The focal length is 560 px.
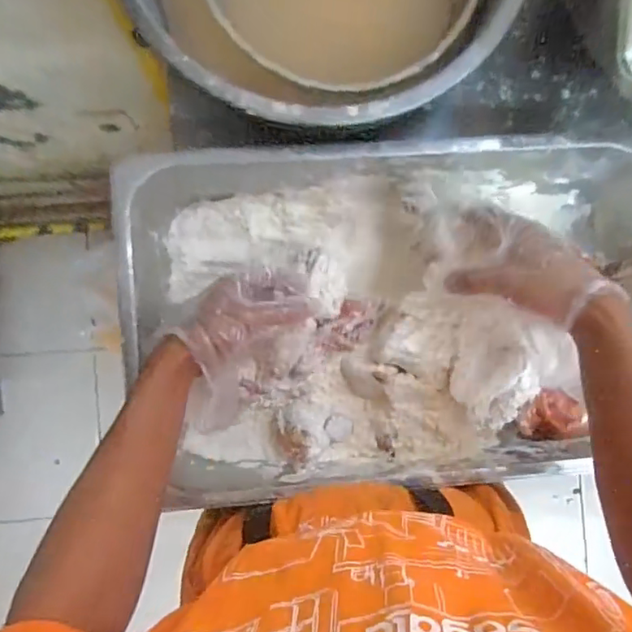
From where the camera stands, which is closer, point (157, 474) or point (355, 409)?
point (157, 474)

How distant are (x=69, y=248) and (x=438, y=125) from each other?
1057 mm

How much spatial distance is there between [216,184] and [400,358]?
264 millimetres

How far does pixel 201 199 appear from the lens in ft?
2.02

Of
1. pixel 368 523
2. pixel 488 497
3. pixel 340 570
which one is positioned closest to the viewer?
pixel 340 570

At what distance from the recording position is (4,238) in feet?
4.45

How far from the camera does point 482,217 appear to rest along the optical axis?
48.8 cm

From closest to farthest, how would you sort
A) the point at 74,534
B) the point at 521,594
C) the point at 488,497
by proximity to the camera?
the point at 521,594 < the point at 74,534 < the point at 488,497

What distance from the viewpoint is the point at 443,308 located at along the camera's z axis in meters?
0.52

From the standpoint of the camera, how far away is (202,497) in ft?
1.65

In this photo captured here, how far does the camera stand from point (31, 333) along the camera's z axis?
1.41 metres

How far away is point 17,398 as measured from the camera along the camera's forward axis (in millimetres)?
1406

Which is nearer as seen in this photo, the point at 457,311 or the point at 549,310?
the point at 549,310

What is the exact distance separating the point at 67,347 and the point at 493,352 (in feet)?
4.03

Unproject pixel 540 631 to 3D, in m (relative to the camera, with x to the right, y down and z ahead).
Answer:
(0.096, 0.135, 0.220)

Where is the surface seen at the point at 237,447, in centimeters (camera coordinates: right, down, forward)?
(-8.4, 14.3, 60.3)

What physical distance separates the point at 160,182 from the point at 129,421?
28.5 cm

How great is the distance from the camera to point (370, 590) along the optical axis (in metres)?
0.27

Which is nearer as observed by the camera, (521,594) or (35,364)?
(521,594)

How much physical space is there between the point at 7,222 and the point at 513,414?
1.24 metres

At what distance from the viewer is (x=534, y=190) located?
0.62 meters

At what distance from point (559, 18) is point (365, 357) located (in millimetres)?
431

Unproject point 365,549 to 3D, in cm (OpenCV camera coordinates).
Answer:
(2.8, 13.2, 30.3)
